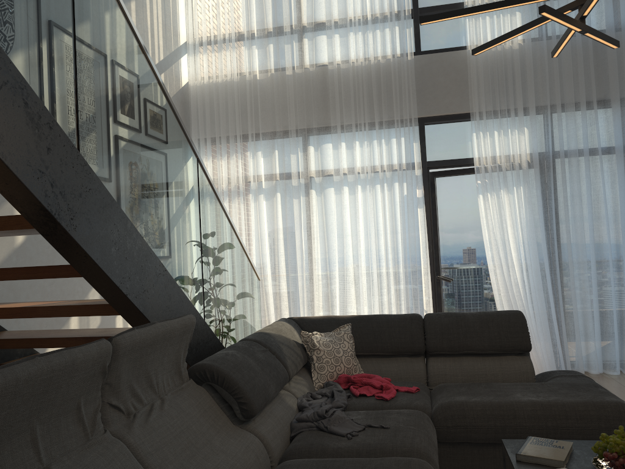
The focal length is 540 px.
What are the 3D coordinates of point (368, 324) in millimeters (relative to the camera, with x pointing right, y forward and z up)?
(380, 3641, -606)

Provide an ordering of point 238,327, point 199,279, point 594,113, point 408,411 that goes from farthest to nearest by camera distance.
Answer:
point 594,113 > point 238,327 > point 199,279 > point 408,411

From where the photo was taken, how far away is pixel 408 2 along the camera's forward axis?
17.1 ft

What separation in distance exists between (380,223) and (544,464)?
3.37m

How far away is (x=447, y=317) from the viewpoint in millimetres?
3587

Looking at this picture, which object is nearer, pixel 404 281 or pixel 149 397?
pixel 149 397

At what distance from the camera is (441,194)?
5.56 meters

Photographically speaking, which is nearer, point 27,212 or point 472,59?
point 27,212

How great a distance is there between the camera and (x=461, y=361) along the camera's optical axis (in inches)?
134

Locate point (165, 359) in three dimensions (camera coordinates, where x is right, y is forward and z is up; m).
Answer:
(-0.56, 2.07, -0.48)

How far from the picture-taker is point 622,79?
4.84m

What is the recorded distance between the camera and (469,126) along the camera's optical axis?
5.35 meters

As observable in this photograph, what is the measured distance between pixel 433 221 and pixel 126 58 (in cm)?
391

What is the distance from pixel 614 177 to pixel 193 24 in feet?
14.3

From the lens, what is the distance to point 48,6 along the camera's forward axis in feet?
5.77

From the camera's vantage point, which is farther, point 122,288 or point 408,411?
point 408,411

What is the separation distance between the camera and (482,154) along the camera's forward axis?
16.4ft

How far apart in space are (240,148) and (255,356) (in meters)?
3.16

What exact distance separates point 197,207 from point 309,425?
124 centimetres

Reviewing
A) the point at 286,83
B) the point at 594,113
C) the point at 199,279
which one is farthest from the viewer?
the point at 286,83

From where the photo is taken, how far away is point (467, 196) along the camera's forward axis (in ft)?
17.9

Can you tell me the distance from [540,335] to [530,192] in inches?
50.2

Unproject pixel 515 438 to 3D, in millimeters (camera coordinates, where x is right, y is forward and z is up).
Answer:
(998, 2661, -1004)
